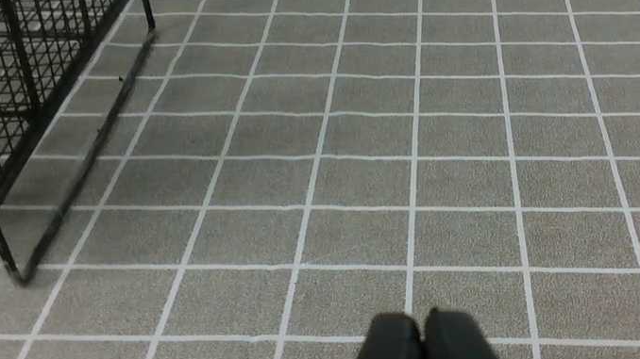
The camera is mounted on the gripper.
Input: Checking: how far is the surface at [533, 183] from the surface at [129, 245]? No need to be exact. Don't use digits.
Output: Eighteen centimetres.
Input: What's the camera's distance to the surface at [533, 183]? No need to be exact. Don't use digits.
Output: Forty centimetres.
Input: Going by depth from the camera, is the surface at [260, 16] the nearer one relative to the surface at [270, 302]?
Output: No.
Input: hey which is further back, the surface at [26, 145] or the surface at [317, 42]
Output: The surface at [317, 42].
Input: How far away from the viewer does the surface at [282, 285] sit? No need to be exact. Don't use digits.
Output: Thirty-five centimetres.
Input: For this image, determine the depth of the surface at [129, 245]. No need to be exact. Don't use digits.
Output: Thirty-eight centimetres.
